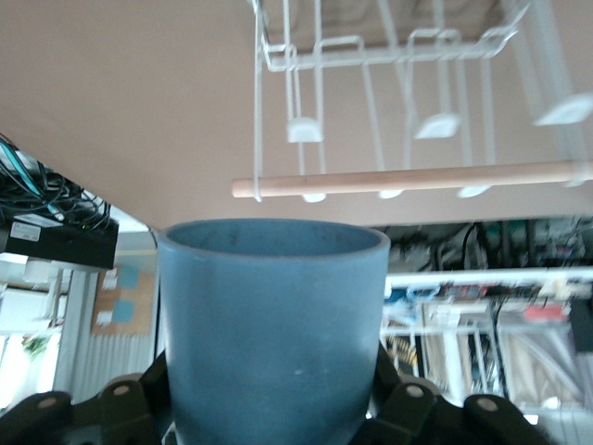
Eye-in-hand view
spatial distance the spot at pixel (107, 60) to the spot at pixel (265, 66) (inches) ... 6.4
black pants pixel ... no black pants in this image
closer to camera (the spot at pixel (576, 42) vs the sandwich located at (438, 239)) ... sandwich not found
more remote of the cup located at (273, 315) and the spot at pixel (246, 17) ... spot at pixel (246, 17)
